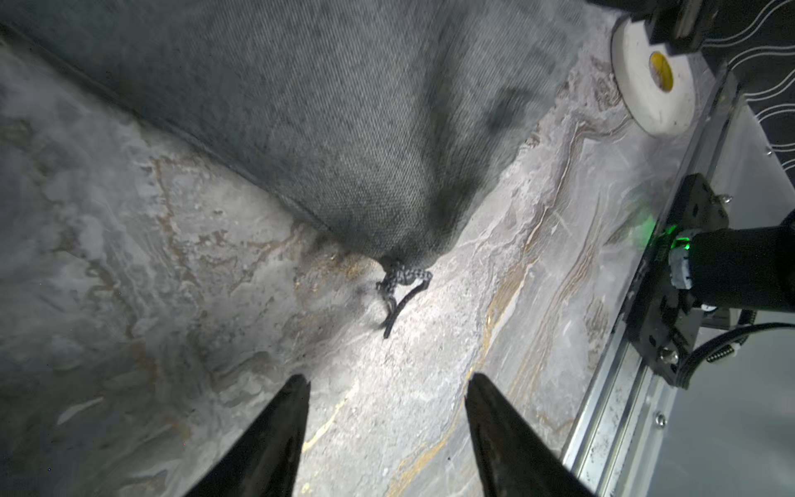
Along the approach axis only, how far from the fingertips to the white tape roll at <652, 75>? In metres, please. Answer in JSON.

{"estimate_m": 0.26}

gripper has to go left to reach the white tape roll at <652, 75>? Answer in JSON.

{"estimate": false}

